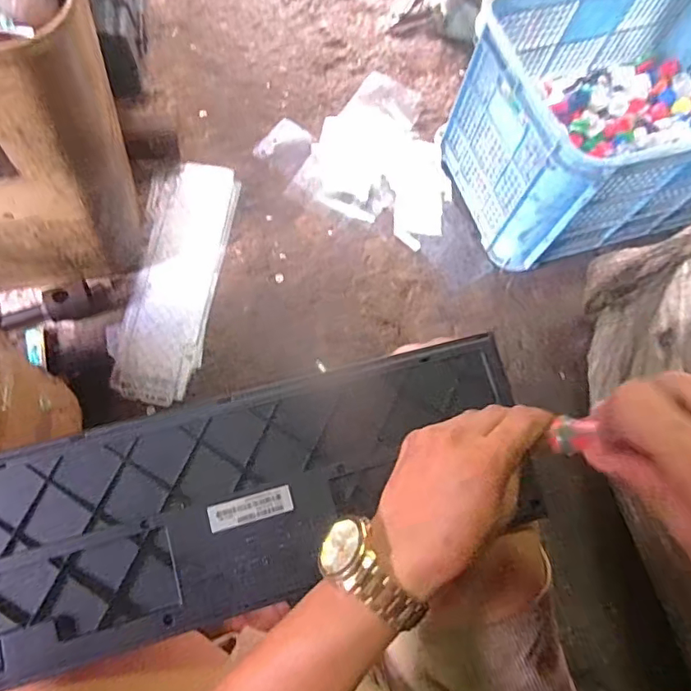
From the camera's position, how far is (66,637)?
0.343 metres

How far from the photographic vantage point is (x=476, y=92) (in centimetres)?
90.6

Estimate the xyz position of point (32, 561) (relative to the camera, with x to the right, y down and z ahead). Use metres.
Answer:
(-0.213, 0.146, 0.348)

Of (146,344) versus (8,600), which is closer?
(8,600)

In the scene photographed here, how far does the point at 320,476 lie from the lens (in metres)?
0.398

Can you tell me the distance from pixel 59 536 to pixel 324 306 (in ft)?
2.115

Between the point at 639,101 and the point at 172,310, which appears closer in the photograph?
the point at 172,310

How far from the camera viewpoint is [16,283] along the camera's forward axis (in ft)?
2.640

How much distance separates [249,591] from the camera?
0.369 metres

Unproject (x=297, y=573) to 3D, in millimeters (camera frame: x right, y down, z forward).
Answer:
(-35, 158, 376)

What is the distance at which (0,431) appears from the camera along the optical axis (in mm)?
488

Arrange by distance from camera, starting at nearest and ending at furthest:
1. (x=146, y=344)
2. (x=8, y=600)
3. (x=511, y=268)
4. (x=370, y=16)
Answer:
(x=8, y=600)
(x=146, y=344)
(x=511, y=268)
(x=370, y=16)

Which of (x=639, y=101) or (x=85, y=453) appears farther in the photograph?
(x=639, y=101)

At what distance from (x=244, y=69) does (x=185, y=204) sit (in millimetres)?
351

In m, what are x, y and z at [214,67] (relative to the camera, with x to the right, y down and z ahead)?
(-0.281, -0.589, 1.079)

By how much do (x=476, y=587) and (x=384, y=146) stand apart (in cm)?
87.4

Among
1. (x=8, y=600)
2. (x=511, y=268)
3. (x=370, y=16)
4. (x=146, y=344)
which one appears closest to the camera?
(x=8, y=600)

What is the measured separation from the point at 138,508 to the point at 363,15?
4.038 feet

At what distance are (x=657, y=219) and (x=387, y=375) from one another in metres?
0.801

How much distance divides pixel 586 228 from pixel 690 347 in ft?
0.989

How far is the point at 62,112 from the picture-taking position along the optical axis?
0.532 m

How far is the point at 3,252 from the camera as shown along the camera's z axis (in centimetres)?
72.3

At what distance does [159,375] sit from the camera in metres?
0.853
